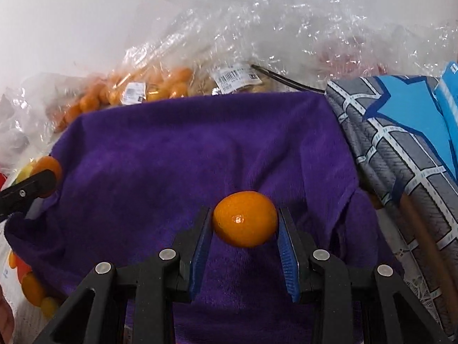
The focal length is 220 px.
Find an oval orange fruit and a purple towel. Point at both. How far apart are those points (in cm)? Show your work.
Oval orange fruit: at (245, 218), depth ~ 10.6 cm
Purple towel: at (141, 167), depth ~ 20.3 cm
Difference in the image plane ~ 10.7 cm
Depth difference = 20.3 - 10.6 = 9.7 cm
Distance = sqrt(difference in the image plane**2 + depth difference**2) = sqrt(10.7**2 + 9.7**2) = 14.4 cm
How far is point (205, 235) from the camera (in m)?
0.097
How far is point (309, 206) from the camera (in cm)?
14.4
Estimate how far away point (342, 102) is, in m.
0.167
